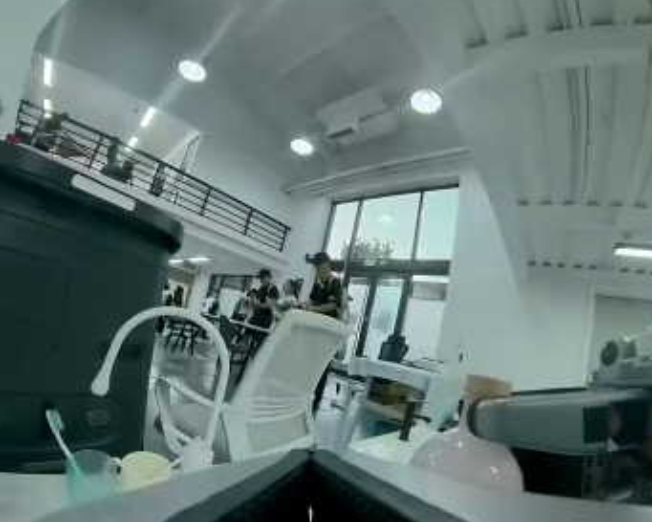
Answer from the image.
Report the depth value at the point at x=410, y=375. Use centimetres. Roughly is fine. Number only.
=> 172
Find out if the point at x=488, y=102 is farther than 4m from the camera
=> nope
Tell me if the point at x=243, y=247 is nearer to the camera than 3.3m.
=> nope
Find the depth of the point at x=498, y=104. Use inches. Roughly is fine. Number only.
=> 64
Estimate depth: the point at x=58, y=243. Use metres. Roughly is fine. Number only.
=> 0.42
